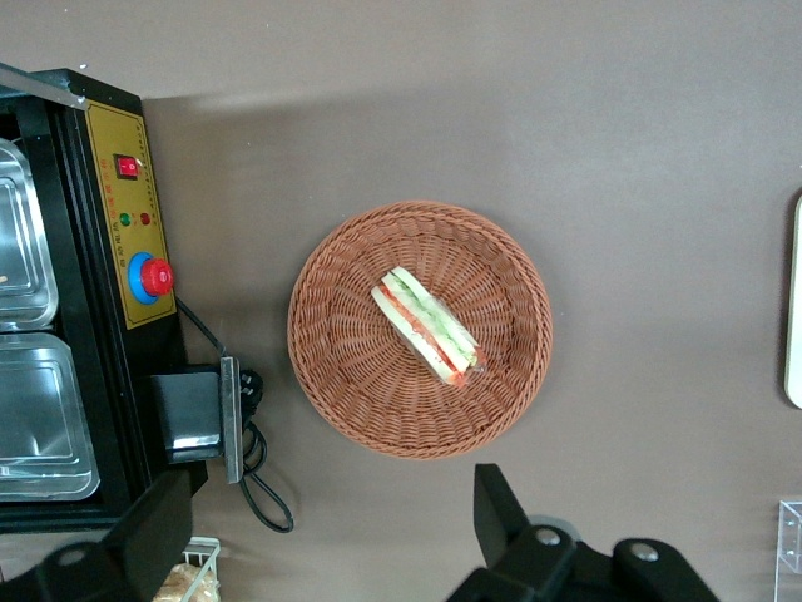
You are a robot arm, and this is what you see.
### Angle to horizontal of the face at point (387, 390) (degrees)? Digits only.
1

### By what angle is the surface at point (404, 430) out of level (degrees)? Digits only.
50

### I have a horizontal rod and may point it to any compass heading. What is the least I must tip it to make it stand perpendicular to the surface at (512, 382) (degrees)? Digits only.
32

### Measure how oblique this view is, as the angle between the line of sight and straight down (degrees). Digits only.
11

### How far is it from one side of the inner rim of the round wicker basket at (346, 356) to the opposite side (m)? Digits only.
0.27

